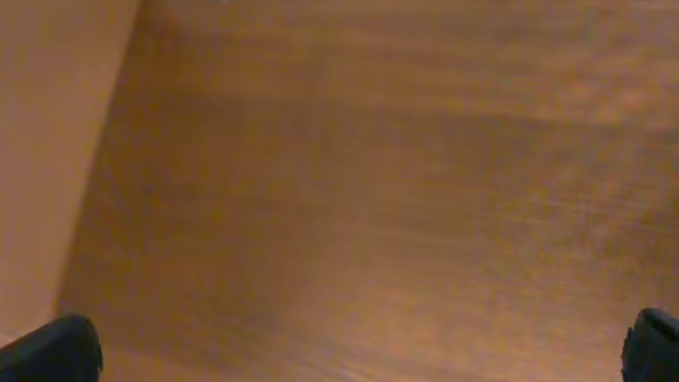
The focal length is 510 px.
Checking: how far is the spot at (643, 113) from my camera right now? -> The spot at (643, 113) sits 0.439 meters from the camera.
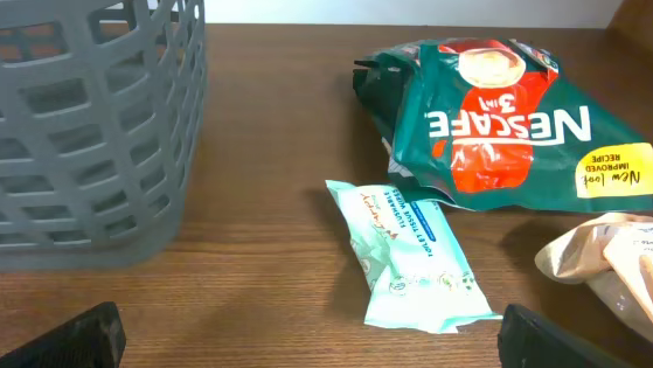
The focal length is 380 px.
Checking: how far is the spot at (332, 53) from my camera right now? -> The spot at (332, 53) sits 0.505 meters from the camera.
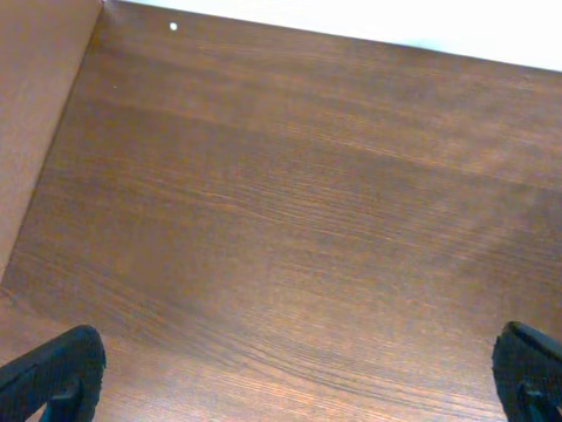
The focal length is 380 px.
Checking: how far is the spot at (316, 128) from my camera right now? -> The spot at (316, 128) sits 0.469 meters from the camera.
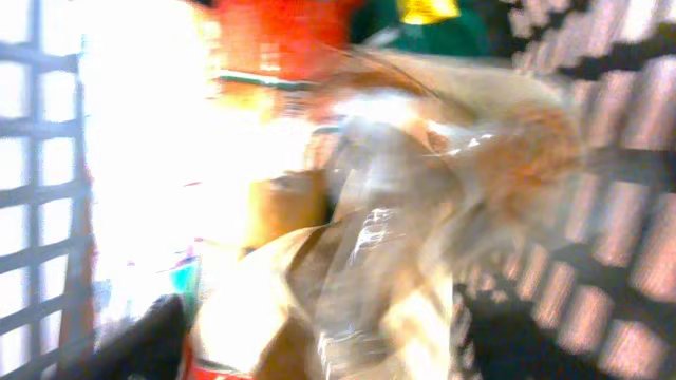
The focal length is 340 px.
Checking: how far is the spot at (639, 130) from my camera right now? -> The spot at (639, 130) sits 0.199 meters from the camera.
